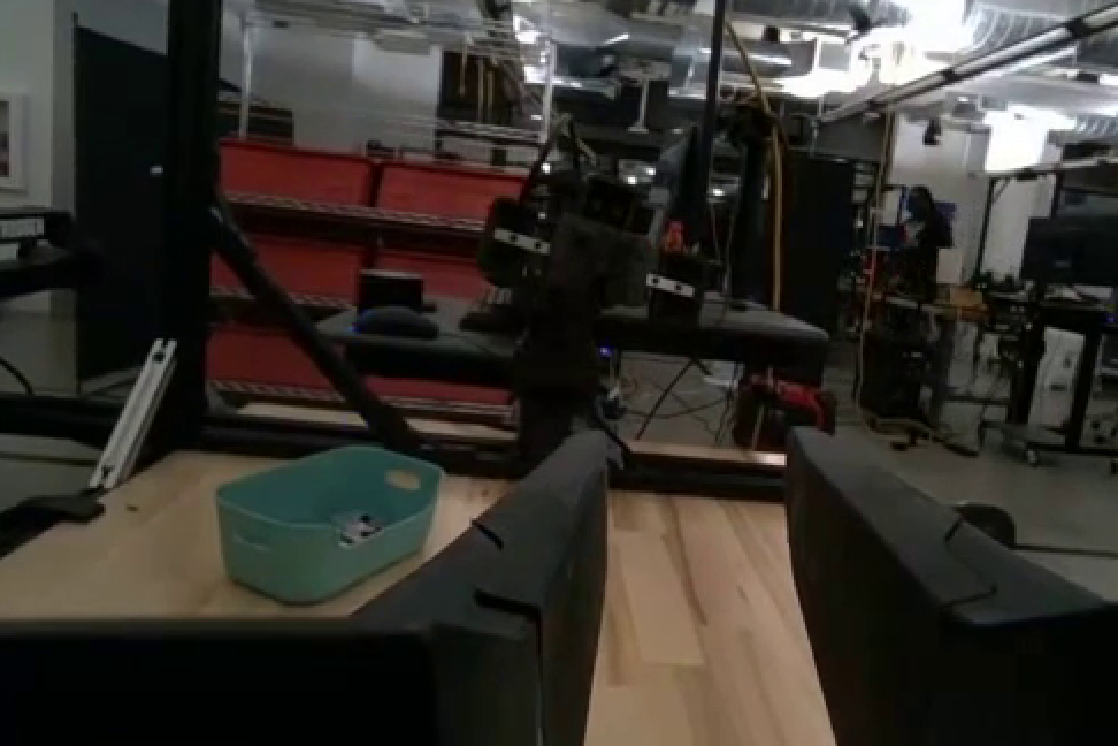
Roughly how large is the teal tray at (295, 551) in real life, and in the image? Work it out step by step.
Actual span ≈ 15.9 cm
Edge pixels: (223, 559), (439, 487)
Span in the image = √((439 - 223)² + (559 - 487)²) = 228 px
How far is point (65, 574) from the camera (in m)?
0.48
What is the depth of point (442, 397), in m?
1.06
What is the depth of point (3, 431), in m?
0.72
